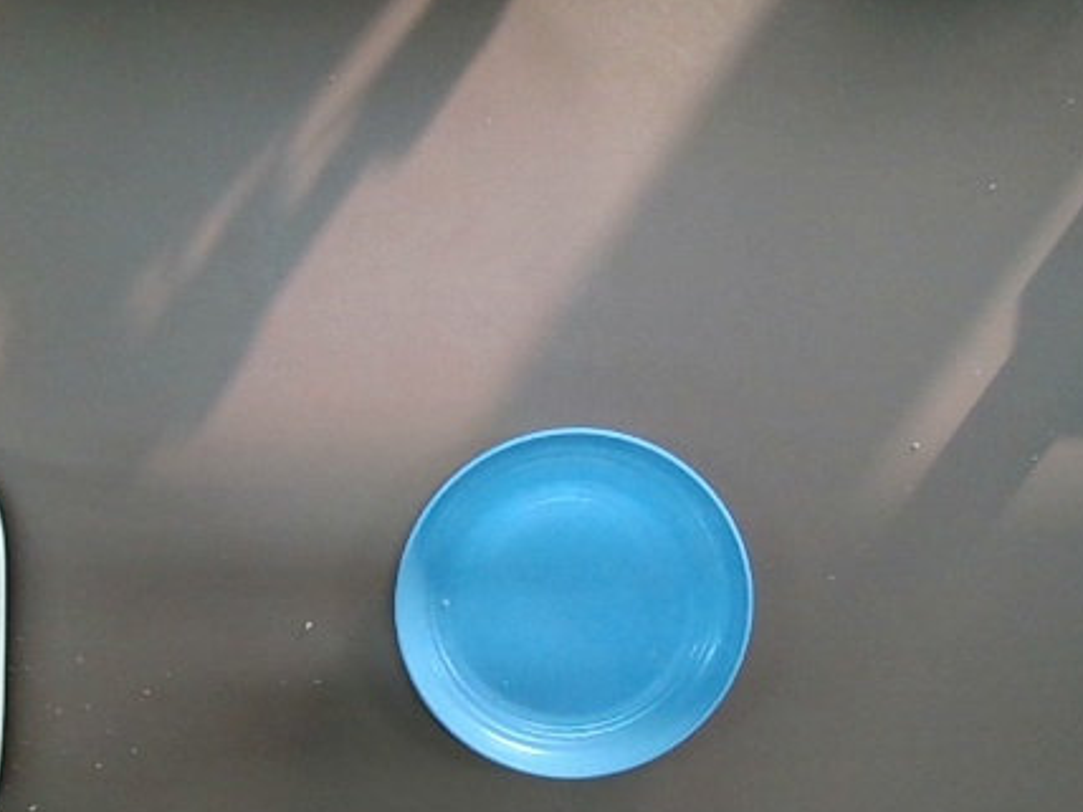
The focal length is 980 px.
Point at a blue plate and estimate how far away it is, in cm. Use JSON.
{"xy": [575, 575], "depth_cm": 56.2}
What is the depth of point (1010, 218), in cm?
54.7
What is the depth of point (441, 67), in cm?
53.6
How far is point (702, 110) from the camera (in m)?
0.539
